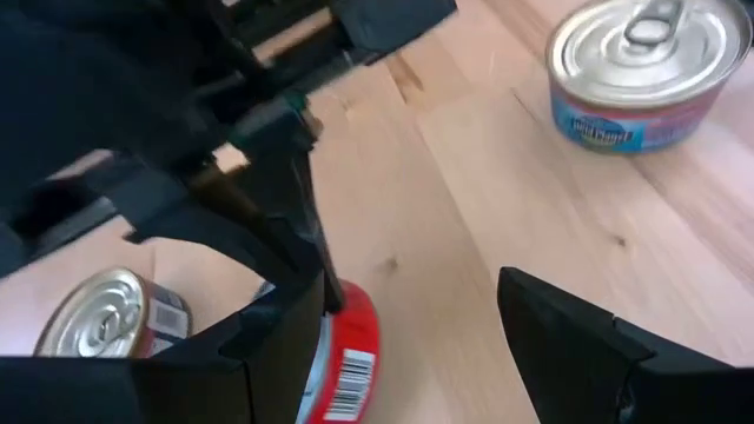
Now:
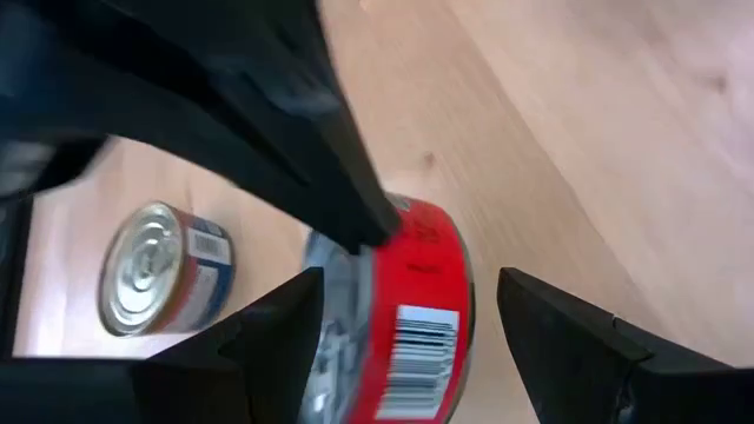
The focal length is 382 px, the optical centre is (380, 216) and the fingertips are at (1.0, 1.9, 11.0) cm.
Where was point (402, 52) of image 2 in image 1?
[378, 164]
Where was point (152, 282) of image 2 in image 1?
[100, 351]
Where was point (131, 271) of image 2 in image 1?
[79, 337]
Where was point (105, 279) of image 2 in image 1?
[45, 343]
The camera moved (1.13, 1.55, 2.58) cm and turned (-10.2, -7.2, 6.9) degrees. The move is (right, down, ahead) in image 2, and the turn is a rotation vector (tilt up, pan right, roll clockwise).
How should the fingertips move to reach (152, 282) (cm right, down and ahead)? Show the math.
Match in image 1: (100, 351)
Lens distortion: small
Corrected for the turn = (100, 351) rotated by (10.2, 7.2, -6.9) degrees = (191, 297)
Shift in x = 191 - 152 = 39 px
Pixels from centre = 191 - 380 = -189 px
Depth = (focal length * move right - pixels from centre * move ahead) / shift = (382 * 1.13 - (-189) * 2.58) / 39 = (431.66 - (-487.62)) / 39 = 919.28 / 39 = 23.6 cm
Right of the camera = (x - centre x) * depth / focal length = (152 - 380) * 23.6 / 382 = -14.1 cm
Down from the camera = (y - centre y) * depth / focal length = (282 - 216) * 23.6 / 382 = 4.1 cm
From the fingertips = (right, down, depth) - fingertips = (-14.1, 4.1, 23.6) - (1.0, 1.9, 11.0) = (-15.1, 2.2, 12.6) cm
Would closing now pinch that exact spot? no
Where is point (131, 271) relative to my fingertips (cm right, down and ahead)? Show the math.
Match in image 1: (79, 337)
Lens distortion: small
Corrected for the turn = (79, 337) rotated by (10.2, 7.2, -6.9) degrees = (171, 287)
Shift in x = 171 - 131 = 40 px
Pixels from centre = 171 - 380 = -209 px
Depth = (focal length * move right - pixels from centre * move ahead) / shift = (382 * 1.13 - (-209) * 2.58) / 40 = (431.66 - (-539.22)) / 40 = 970.88 / 40 = 24.3 cm
Right of the camera ~ -16.0 cm
Down from the camera ~ 3.5 cm
From the fingertips = (right, down, depth) - fingertips = (-16.0, 3.5, 24.3) - (1.0, 1.9, 11.0) = (-17.0, 1.6, 13.3) cm
Would closing now pinch that exact spot? no
